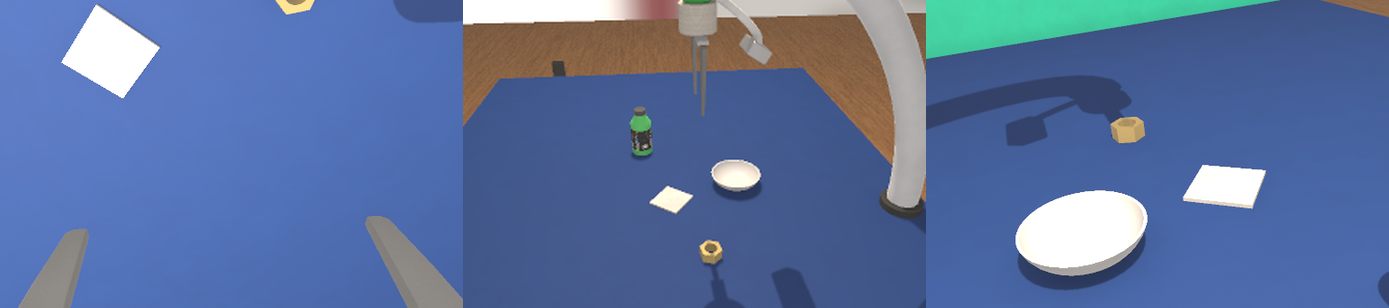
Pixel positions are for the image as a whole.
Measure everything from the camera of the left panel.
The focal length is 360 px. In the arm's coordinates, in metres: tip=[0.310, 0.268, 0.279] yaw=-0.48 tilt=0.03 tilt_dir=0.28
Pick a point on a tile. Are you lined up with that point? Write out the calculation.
Tile: at (109, 52)
Where the gripper would land: (194, 2)
Error right in the image ≈ -0.086 m
Error up in the image ≈ -0.045 m
Image right, in the arm's axes = (cos(yaw), sin(yaw)) = (cos(-0.48), sin(-0.48)) = (0.887, -0.462)
Image up, in the arm's axes = (-sin(yaw), cos(yaw)) = (0.462, 0.887)
Move = error right × image right + error up × image up = -0.086 × (0.887, -0.462) + (-0.045) × (0.462, 0.887) = (-0.097, 0.000) m
Goal = tip + move = (0.310, 0.268) + (-0.097, 0.000) = (0.213, 0.268) m
Distance to move = √((-0.097)² + 0.000²) = 0.097 m
Lined up (within 0.02 m)? 0.097 ≥ 0.02, so no
